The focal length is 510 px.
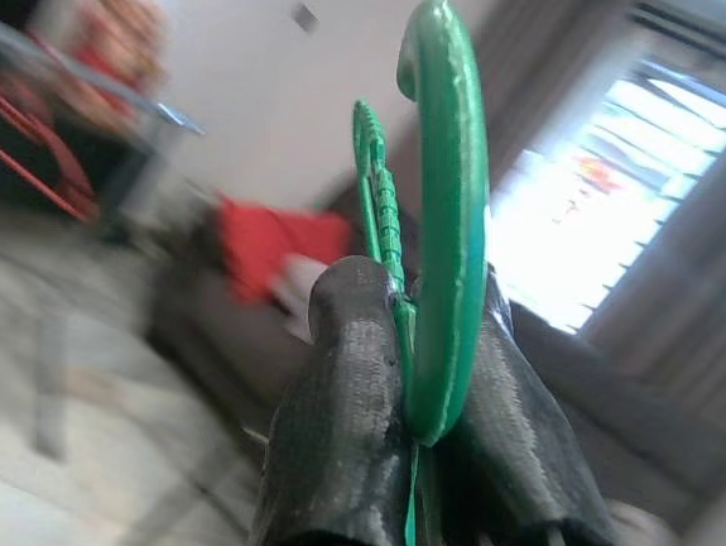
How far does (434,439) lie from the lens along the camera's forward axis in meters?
0.06

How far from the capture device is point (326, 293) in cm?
9.2

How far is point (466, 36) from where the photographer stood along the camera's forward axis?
6.3cm

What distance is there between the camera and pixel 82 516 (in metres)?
0.96

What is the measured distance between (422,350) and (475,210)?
1.6 centimetres

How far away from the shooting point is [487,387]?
6.1 cm

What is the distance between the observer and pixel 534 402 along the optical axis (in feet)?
0.20

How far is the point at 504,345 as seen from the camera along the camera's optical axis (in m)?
0.07

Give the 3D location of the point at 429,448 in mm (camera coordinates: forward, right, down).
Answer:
(63, 8, 22)

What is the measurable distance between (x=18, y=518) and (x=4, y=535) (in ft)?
0.10

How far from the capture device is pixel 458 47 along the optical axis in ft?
0.19

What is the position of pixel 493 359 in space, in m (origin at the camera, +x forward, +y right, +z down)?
(0.064, 0.016, 0.011)

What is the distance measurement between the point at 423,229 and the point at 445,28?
0.02 meters

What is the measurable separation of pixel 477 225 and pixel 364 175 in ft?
0.26

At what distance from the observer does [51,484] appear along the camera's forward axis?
0.97 m

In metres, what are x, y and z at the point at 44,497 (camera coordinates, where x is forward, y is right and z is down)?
(0.945, -0.596, 0.420)
